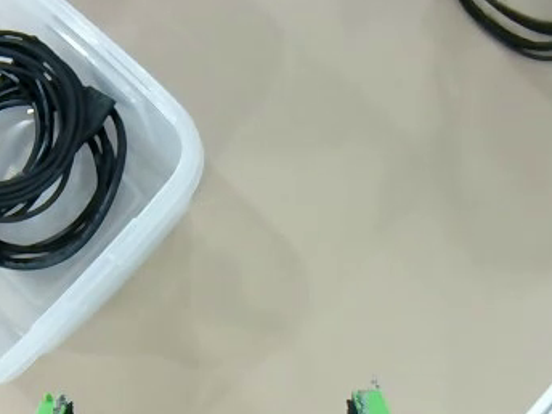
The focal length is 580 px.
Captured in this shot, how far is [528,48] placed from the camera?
1.462ft

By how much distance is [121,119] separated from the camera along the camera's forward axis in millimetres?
392

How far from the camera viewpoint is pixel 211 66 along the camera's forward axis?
451mm

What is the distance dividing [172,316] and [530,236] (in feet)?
0.91

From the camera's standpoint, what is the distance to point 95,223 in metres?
0.38

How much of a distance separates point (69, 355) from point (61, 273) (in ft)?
0.20

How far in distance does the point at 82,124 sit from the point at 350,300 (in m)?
0.22

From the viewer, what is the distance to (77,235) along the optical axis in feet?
1.24

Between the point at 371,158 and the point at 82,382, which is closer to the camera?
the point at 82,382

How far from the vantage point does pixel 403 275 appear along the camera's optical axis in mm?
412

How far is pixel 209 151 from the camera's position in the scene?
43.4 cm

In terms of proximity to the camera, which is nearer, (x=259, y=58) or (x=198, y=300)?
(x=198, y=300)

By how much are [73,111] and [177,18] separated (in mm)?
144

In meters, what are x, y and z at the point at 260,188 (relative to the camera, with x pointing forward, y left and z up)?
(0.427, 0.011, 0.014)

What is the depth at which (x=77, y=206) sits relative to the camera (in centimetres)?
41.9

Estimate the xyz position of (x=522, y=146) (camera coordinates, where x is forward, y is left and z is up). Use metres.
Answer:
(0.436, -0.196, 0.051)

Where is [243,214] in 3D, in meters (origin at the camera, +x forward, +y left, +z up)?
(0.423, 0.024, -0.005)

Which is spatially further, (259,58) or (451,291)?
(259,58)

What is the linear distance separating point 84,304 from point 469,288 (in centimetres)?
27.0

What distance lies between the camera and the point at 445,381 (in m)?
0.40

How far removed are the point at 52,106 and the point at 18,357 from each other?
0.18 metres
